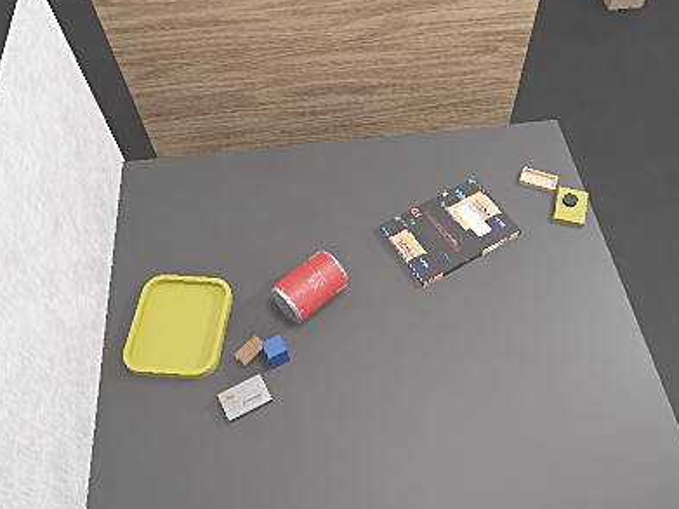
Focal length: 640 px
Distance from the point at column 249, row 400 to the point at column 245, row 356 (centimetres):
7.2
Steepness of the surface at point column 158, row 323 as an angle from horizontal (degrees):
0
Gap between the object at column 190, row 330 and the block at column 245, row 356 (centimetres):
2.5
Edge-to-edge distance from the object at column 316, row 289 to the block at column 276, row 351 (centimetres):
4.0
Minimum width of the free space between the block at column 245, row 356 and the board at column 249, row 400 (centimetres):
2.4
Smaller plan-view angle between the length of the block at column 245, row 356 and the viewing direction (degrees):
47
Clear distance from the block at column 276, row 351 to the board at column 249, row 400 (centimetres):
2.1
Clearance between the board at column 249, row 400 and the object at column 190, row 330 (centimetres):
4.3
